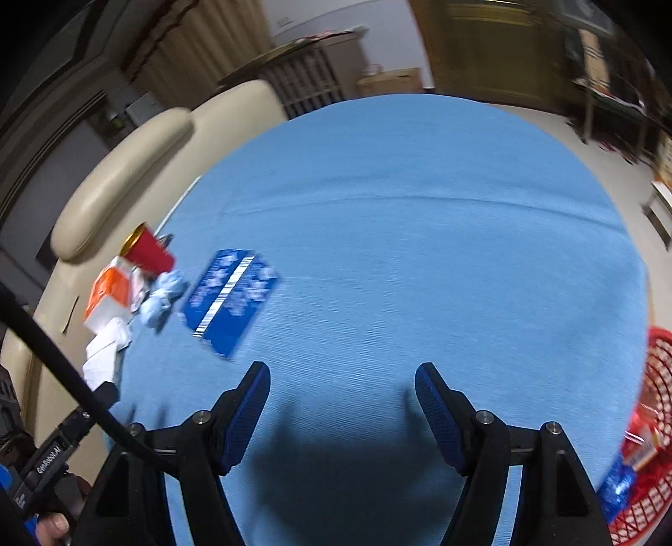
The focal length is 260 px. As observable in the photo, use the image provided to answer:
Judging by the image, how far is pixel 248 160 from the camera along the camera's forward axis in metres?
0.486

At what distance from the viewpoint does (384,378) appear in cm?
16.0

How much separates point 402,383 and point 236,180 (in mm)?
470

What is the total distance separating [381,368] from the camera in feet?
0.539

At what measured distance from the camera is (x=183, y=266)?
0.339 metres

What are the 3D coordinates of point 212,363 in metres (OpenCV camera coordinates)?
(-0.121, 0.064, 0.218)

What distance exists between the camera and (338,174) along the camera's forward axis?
311mm

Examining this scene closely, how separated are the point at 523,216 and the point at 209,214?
0.459 m

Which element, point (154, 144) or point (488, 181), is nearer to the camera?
point (488, 181)

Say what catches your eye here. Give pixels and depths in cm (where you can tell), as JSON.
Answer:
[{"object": "red mesh basket", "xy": [655, 403]}, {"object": "carton", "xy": [233, 296], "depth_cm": 20.7}]

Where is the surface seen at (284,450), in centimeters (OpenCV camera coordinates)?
(-3.8, 10.8, 15.4)

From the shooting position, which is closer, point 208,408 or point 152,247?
point 208,408

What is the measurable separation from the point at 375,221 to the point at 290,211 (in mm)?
117

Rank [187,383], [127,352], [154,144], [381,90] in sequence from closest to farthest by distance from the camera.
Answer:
[187,383] < [127,352] < [154,144] < [381,90]

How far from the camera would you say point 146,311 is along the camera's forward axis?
0.822 feet

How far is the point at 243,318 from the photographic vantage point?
215 millimetres

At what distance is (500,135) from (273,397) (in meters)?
0.415

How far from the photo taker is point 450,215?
0.694 ft
